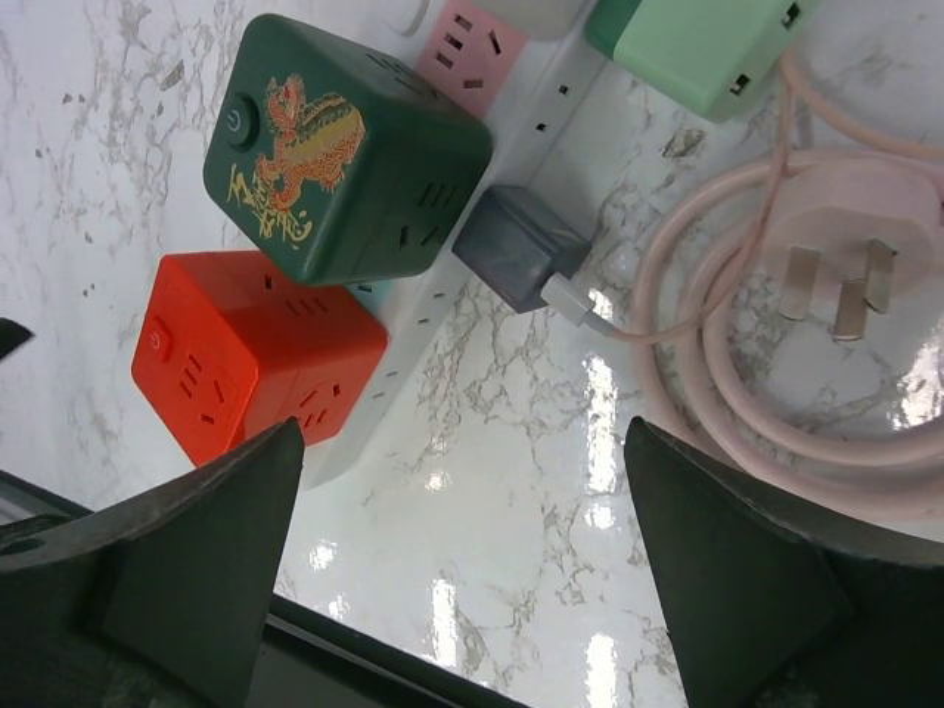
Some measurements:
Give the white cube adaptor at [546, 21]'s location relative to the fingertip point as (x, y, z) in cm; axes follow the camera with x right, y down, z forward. (2.4, -11.5, 1.2)
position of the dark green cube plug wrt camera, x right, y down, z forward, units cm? (-3.0, -4.6, 14.1)
